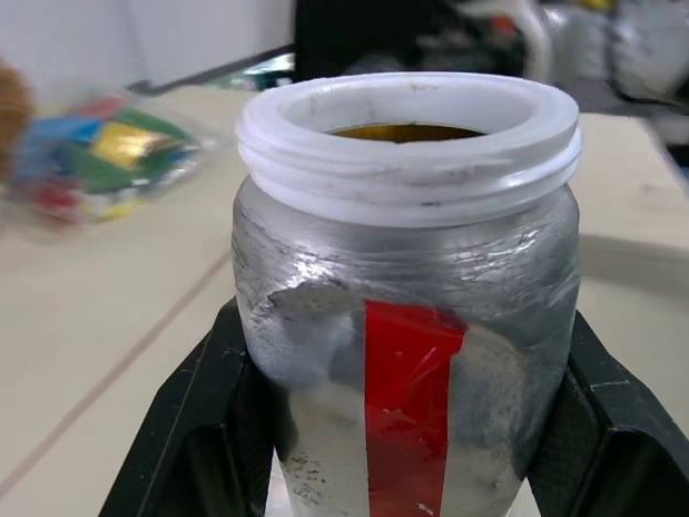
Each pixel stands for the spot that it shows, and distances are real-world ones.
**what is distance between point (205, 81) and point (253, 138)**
The real-world distance between point (205, 81) and point (253, 138) is approximately 93.9 cm.

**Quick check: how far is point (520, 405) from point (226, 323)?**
A straight line from point (520, 405) to point (226, 323) would be 4.6 cm long.

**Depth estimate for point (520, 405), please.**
Point (520, 405) has a depth from the camera of 6.0 cm.

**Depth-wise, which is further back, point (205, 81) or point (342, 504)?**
Ranking point (205, 81) and point (342, 504) by depth, the farther comes out as point (205, 81).

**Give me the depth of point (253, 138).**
Measured from the camera, point (253, 138) is 5.4 cm away.

